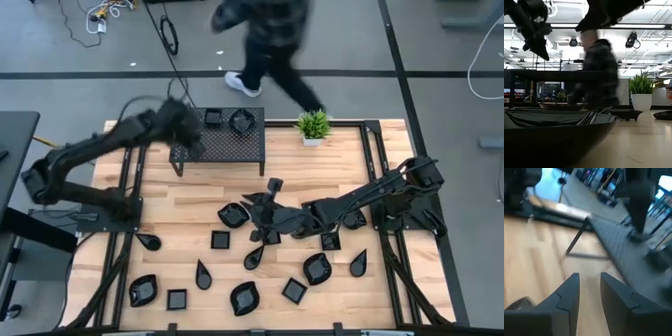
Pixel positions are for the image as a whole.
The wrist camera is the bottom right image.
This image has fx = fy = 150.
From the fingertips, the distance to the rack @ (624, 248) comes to 27.4 centimeters.
